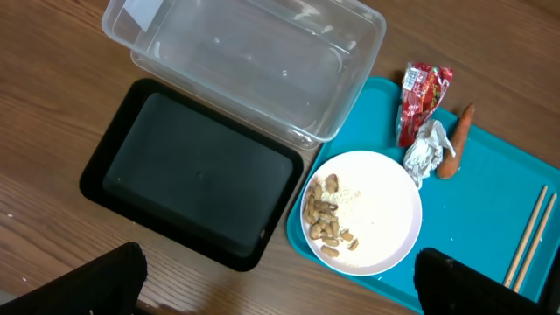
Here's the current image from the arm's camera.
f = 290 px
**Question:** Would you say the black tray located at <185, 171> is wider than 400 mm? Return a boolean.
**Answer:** False

